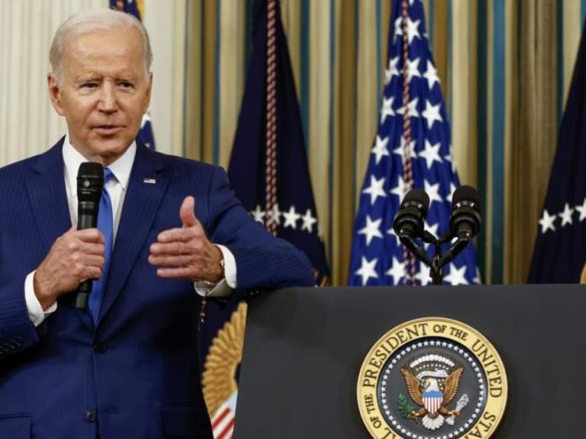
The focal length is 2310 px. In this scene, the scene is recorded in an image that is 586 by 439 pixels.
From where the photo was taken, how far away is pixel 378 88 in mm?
11266

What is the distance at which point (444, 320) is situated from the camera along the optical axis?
14.5 ft

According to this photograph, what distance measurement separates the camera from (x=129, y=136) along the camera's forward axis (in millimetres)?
5288

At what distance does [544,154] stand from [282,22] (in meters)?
1.39

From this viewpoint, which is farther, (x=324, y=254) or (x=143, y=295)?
(x=324, y=254)

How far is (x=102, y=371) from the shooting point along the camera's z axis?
4.92 m

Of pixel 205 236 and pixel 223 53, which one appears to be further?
pixel 223 53

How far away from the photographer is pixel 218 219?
17.9ft

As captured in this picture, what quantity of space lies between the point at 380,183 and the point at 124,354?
17.8 feet

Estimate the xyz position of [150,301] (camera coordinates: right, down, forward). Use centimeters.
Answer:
(-31, 18, 509)

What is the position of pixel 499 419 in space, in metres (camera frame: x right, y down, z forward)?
(0.38, 0.37, 4.25)

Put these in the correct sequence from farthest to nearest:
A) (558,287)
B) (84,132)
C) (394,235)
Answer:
(394,235) → (84,132) → (558,287)

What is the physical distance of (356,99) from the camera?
37.1 ft

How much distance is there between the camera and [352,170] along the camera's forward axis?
11.2 metres

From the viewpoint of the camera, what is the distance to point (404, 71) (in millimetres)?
10501

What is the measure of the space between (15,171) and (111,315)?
567mm

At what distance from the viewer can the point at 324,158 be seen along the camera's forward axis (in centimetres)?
1115

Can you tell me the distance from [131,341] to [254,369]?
447 millimetres

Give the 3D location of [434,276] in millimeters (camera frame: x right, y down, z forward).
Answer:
(309, 124, 5055)

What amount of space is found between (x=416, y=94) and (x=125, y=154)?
5.10 metres

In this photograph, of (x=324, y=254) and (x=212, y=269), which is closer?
(x=212, y=269)

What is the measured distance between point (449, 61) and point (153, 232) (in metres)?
6.08

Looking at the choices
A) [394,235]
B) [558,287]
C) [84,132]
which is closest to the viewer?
[558,287]
